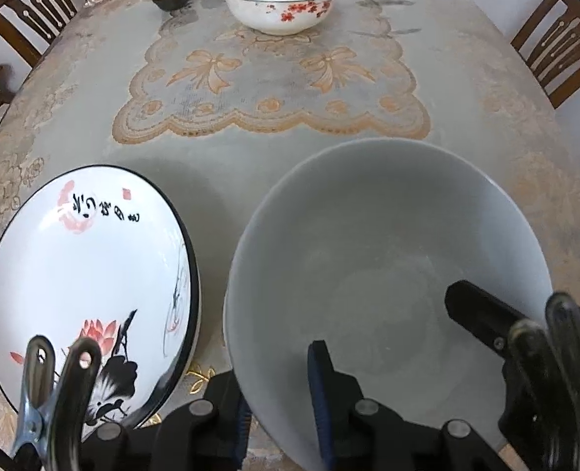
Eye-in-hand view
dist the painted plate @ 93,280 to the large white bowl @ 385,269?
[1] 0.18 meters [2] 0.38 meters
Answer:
1
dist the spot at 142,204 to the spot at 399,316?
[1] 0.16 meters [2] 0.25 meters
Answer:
1
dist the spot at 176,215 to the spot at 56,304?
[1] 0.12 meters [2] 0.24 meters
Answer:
1
